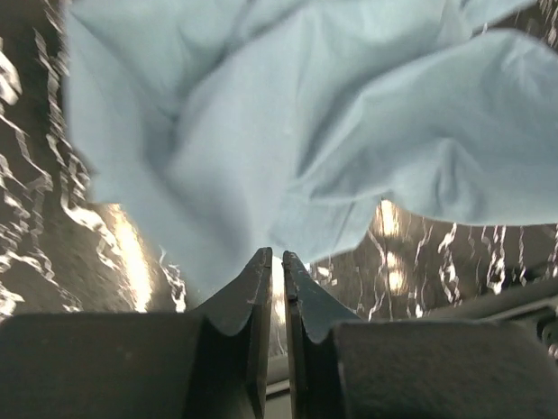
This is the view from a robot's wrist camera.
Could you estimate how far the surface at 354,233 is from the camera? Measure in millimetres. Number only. 347
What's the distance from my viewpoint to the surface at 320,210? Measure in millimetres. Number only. 340
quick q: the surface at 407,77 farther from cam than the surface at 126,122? Yes
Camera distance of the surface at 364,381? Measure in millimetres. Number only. 36
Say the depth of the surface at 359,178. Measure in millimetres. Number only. 331
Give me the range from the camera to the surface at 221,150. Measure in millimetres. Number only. 261
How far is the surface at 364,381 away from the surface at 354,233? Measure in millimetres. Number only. 318
